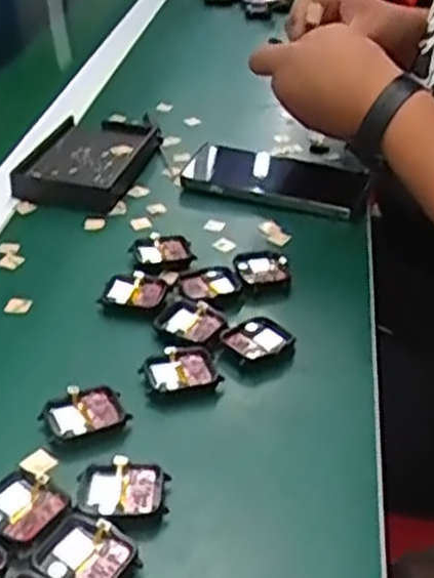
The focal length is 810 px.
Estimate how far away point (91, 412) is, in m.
0.47
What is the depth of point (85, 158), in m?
0.74
